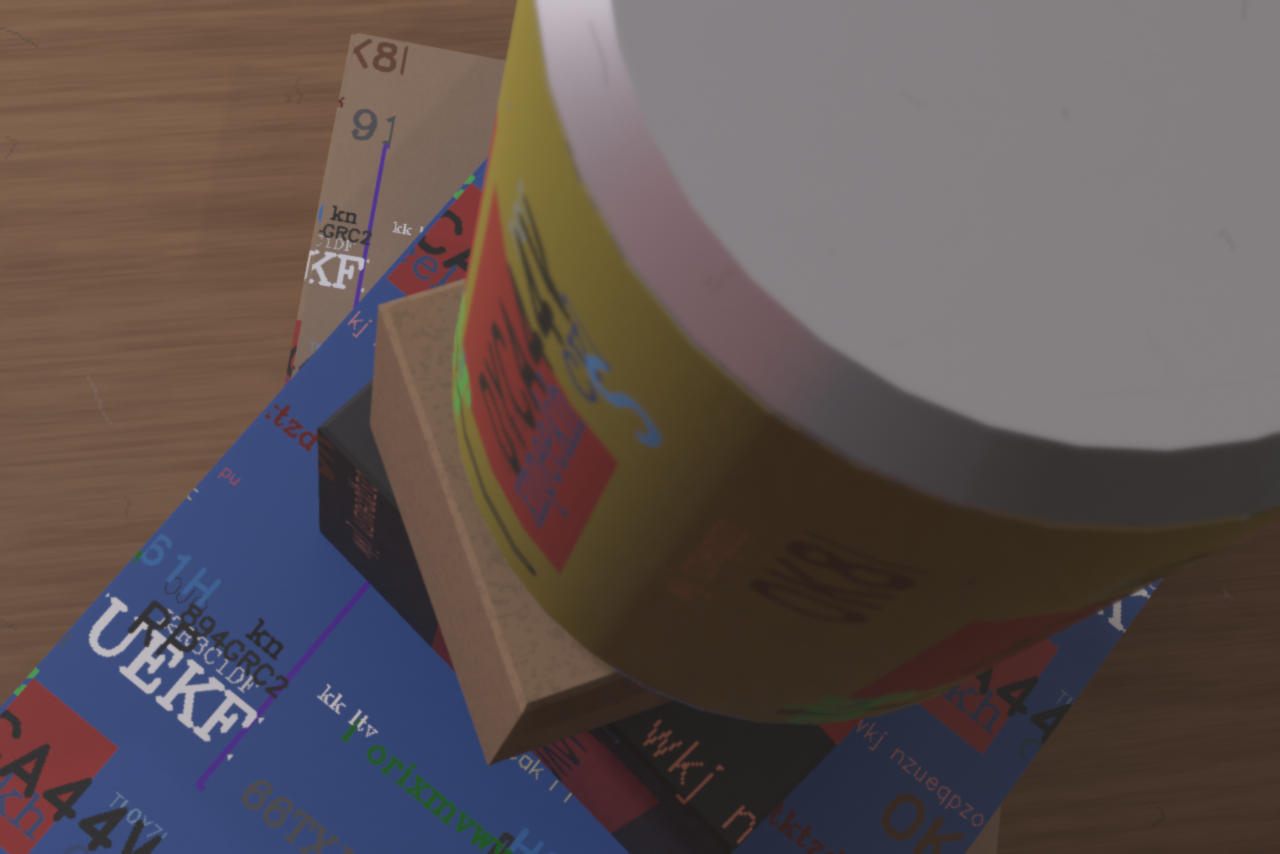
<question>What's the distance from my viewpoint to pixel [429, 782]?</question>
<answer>0.362m</answer>
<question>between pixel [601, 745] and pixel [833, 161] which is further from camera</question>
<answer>pixel [601, 745]</answer>
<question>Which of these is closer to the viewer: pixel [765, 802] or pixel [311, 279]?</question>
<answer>pixel [765, 802]</answer>
